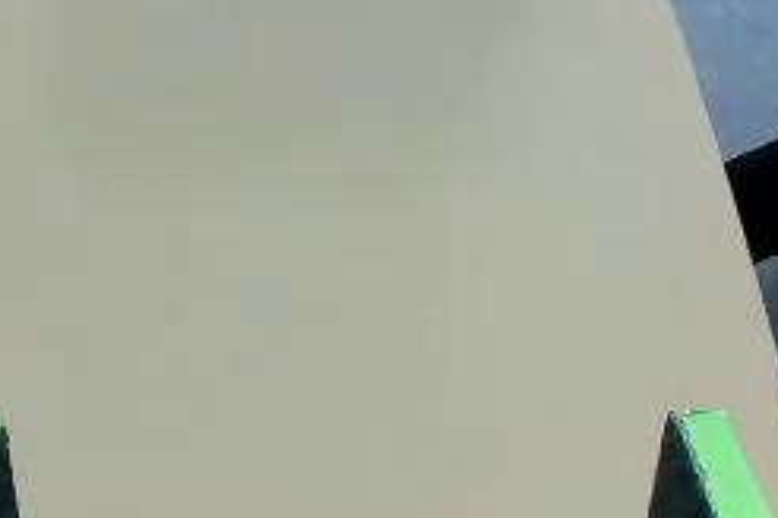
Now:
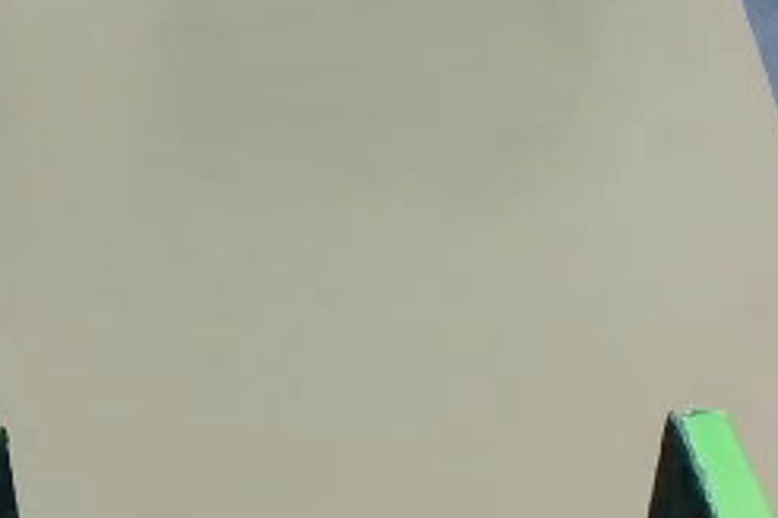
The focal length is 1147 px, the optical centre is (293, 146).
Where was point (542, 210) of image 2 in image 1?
[462, 207]
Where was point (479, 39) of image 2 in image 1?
[395, 31]
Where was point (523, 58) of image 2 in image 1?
[442, 50]
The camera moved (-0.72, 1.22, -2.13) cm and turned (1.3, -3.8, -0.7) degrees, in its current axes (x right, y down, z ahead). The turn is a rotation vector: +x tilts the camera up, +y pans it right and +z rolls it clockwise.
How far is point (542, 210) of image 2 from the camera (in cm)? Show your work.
In image 1: (462, 207)
Lens distortion: small
Without the rotation = (462, 207) rotated by (-1.3, 3.8, 0.7) degrees = (540, 237)
Shift in y = 237 - 210 = 27 px
Pixels from centre = 237 - 146 = 91 px
Depth = (focal length * move down - pixels from centre * move ahead) / shift = (1147 * 1.22 - 91 * (-2.13)) / 27 = (1399.34 - (-193.83)) / 27 = 1593.17 / 27 = 59.0 cm
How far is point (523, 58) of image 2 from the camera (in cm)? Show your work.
In image 1: (442, 50)
Lens distortion: small
Without the rotation = (442, 50) rotated by (-1.3, 3.8, 0.7) degrees = (521, 78)
Shift in y = 78 - 58 = 20 px
Pixels from centre = 78 - 146 = -68 px
Depth = (focal length * move down - pixels from centre * move ahead) / shift = (1147 * 1.22 - (-68) * (-2.13)) / 20 = (1399.34 - 144.84) / 20 = 1254.5 / 20 = 62.7 cm
